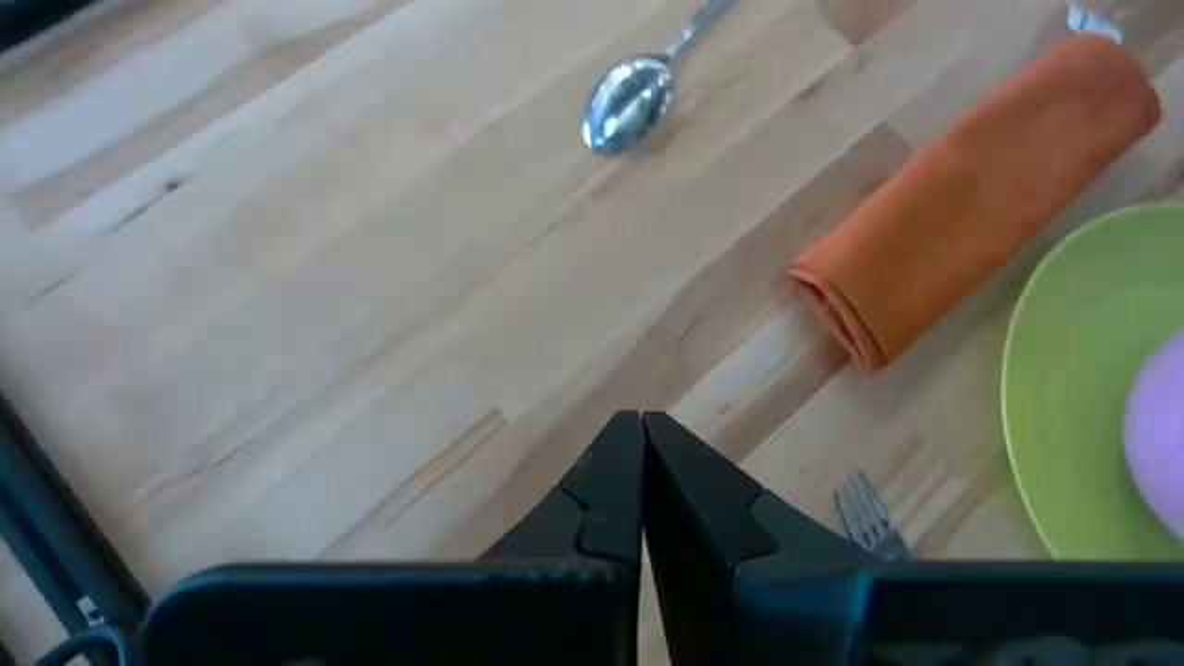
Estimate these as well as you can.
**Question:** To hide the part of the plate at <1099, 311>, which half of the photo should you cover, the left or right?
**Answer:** Right

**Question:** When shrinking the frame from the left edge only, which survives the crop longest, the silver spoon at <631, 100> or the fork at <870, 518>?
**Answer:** The fork

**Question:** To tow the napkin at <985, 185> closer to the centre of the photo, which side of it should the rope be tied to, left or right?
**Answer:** Left

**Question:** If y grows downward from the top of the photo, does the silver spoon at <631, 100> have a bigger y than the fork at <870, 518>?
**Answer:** No

